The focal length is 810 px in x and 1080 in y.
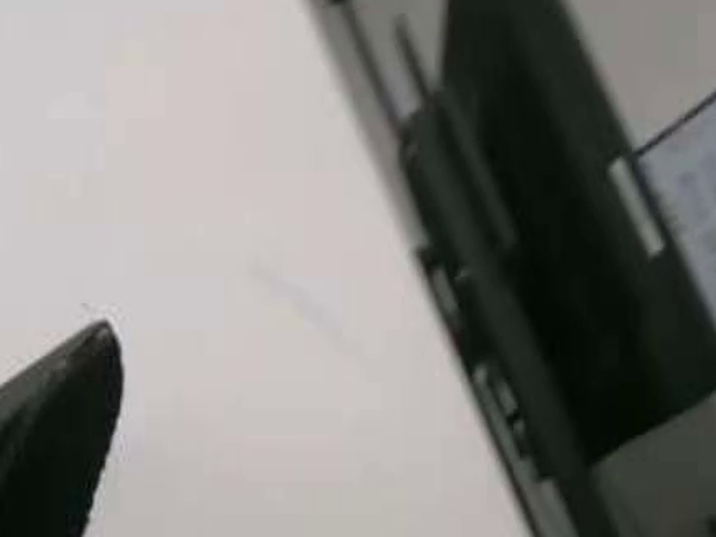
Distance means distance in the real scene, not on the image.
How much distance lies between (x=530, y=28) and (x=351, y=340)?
0.322 meters

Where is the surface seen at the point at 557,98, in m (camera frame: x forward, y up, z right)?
(0.847, 0.137, 0.215)

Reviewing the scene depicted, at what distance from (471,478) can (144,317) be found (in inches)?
14.10

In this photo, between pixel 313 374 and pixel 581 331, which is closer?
pixel 313 374

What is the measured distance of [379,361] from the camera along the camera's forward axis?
32.44 inches

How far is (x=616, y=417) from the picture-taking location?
0.923 m

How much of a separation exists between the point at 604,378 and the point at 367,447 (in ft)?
0.997

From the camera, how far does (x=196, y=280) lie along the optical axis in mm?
843

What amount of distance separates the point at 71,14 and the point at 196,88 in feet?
0.528

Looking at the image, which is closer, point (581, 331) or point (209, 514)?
point (209, 514)

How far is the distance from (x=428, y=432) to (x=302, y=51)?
341 millimetres

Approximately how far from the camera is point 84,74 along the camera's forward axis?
0.888 m

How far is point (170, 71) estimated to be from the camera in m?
0.888

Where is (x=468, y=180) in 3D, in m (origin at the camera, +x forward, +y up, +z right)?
(0.992, 0.082, 0.139)

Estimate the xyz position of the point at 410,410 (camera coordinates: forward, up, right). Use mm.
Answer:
(814, -109, 55)

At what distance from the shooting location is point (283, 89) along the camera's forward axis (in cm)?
88.1

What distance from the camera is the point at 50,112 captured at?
2.886ft

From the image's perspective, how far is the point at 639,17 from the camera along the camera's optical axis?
2.936 m

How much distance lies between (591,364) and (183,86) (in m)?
0.533

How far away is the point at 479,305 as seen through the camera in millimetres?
980
